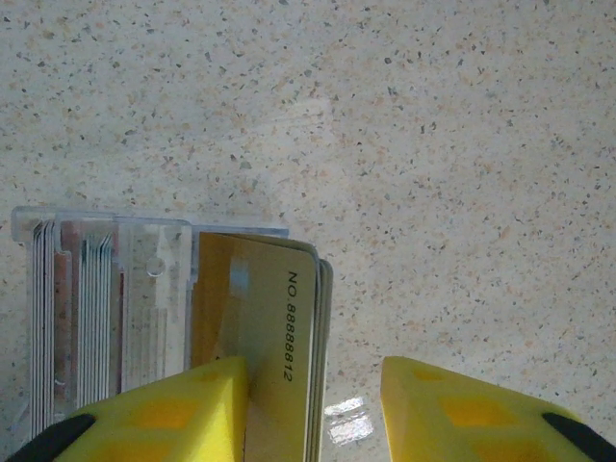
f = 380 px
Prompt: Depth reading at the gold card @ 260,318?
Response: 4.0 inches

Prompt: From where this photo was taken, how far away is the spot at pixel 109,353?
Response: 7.0 inches

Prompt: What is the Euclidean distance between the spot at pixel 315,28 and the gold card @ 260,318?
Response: 5.9 inches

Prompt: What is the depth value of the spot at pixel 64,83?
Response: 6.6 inches

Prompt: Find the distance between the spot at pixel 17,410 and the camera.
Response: 6.9 inches

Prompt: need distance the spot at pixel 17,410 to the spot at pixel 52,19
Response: 7.1 inches

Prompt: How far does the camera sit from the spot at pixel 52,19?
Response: 6.5 inches

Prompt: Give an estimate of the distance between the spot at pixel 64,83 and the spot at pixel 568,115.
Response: 10.4 inches

